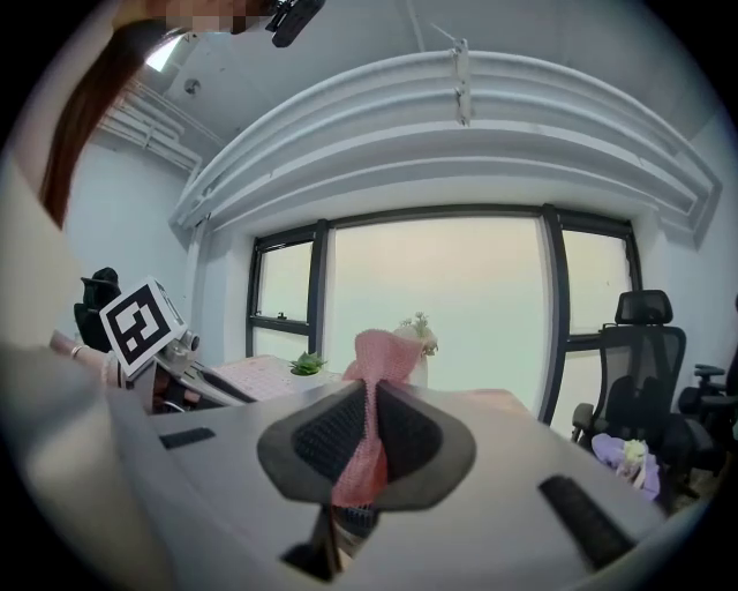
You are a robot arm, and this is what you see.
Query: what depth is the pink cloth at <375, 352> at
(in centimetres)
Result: About 10.9 centimetres.
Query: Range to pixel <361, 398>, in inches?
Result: About 3.7 inches.
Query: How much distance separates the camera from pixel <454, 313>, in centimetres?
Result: About 104.4 centimetres.
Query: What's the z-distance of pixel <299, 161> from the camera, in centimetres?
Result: About 92.0 centimetres.
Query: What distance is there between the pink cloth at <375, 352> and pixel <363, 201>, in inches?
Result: About 46.9 inches.
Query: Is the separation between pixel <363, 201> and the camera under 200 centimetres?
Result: Yes.
